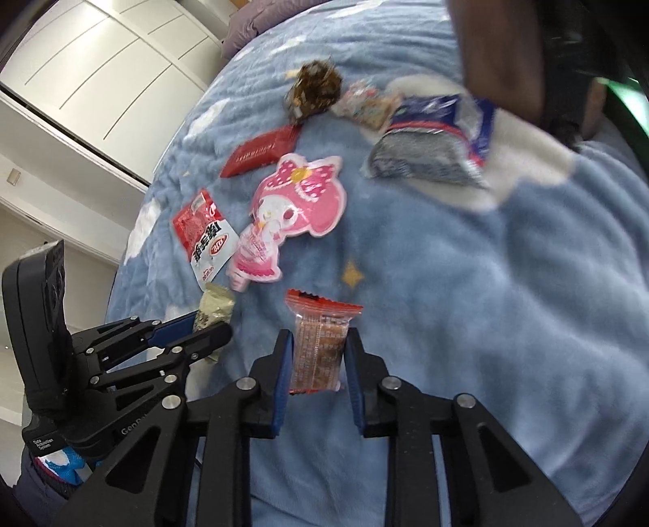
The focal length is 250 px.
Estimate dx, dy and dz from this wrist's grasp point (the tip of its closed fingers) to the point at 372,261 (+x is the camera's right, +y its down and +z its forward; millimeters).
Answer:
(30, -42, 10)

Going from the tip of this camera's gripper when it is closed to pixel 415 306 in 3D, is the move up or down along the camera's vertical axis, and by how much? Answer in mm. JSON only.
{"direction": "up", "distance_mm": 19}

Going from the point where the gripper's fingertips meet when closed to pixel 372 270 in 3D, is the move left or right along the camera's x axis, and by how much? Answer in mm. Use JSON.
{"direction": "right", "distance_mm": 30}

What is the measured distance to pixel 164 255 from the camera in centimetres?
28.9

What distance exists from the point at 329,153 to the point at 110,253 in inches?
60.62

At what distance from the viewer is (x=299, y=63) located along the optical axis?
28.2 cm

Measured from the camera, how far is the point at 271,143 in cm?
21.1

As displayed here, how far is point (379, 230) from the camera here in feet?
0.462

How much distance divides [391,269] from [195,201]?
0.256 m

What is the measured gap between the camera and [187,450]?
5.4 cm

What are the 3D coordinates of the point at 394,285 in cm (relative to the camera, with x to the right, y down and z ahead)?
(4.1, 0.7, 12.8)

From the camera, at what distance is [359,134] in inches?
6.84

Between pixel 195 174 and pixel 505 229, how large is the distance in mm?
363

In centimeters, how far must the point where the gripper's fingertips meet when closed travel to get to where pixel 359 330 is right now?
2.3

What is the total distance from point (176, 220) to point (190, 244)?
67 millimetres

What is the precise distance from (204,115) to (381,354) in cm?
57.9

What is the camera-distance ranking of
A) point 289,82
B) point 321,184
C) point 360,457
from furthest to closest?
point 289,82
point 321,184
point 360,457

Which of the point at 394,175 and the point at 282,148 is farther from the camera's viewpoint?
the point at 282,148

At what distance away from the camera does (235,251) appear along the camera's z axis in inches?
7.83

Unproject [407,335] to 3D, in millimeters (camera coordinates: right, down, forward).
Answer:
(45, 31, 116)

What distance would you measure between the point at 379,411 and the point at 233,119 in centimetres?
39.5

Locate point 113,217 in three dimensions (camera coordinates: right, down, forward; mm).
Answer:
(-1127, -301, 1021)

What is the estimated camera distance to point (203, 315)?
0.563 ft

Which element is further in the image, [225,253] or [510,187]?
[225,253]

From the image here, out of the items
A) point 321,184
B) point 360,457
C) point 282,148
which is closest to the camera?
point 360,457

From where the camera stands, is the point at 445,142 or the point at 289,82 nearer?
the point at 445,142

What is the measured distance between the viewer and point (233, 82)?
449mm
